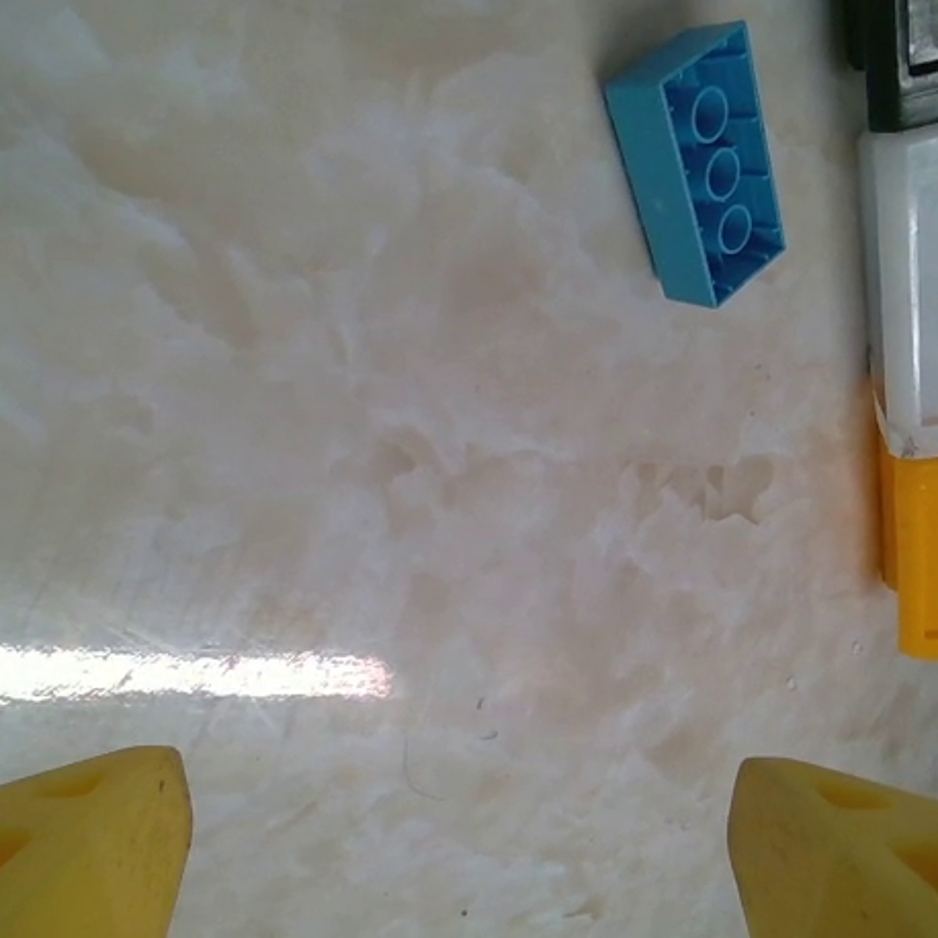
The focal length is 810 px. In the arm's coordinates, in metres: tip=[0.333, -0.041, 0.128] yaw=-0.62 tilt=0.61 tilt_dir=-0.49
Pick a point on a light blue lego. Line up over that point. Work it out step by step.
Light blue lego: pixel (685, 107)
Going straight down, the gripper lands at: (171, 494)
Gap right in the picture ≈ 0.128 m
Gap up in the picture ≈ 0.084 m
Picture right, in the arm's axes = (cos(yaw), sin(yaw)) = (cos(-0.62), sin(-0.62)) = (0.814, -0.581)
Picture up, in the arm's axes = (-sin(yaw), cos(yaw)) = (0.581, 0.814)
Move = gap right × picture right + gap up × picture up = 0.128 × (0.814, -0.581) + 0.084 × (0.581, 0.814) = (0.153, -0.006) m
New position = tip + move = (0.333, -0.041) + (0.153, -0.006) = (0.486, -0.047) m
Distance to move = √(0.153² + (-0.006)²) = 0.153 m
Already lined up (within 0.02 m)? 0.153 ≥ 0.02, so no
